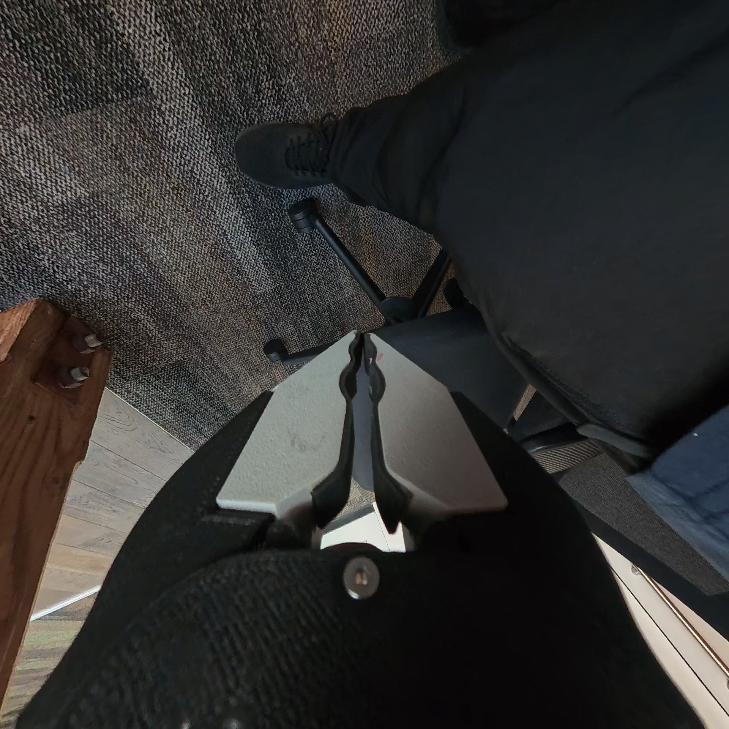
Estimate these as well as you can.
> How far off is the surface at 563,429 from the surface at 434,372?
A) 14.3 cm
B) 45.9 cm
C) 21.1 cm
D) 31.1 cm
C
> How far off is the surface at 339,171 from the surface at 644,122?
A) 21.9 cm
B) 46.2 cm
B
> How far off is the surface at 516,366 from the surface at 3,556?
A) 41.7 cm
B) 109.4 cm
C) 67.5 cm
C
